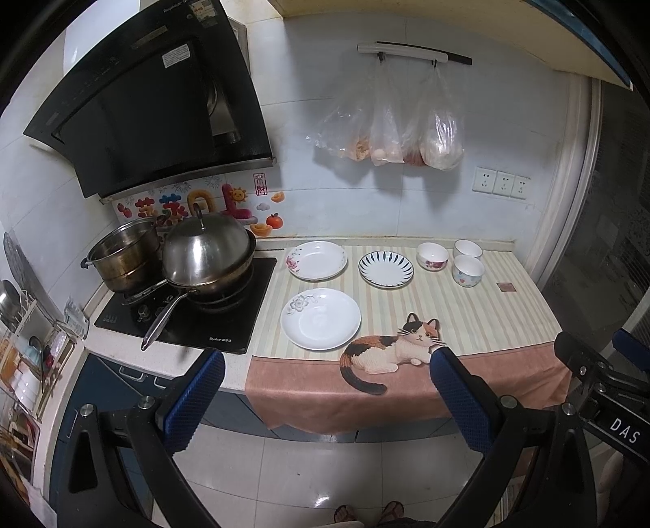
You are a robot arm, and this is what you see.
1. Estimate how far from the lens the steel pot located at (123, 253) is. In meters, please.
The distance between the lens and the steel pot located at (123, 253) is 0.598 m.
2. what depth is the point at (361, 72) at
In meters, please.
The estimated depth of the point at (361, 72) from the camera is 0.509 m.
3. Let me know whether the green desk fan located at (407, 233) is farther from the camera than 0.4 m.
I can't answer that: there isn't a green desk fan in the photo.
4. Give the pixel coordinates of a red-flowered bowl.
(432, 255)
5. How far off is the point at (336, 73) from whoever took this picture? In meters, please.
In this image, the depth of the point at (336, 73) is roughly 0.522 m.
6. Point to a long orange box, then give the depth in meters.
No long orange box in view, so I can't say.
7. Locate the stove and estimate the distance from the camera (meters).
(190, 320), 0.665 m
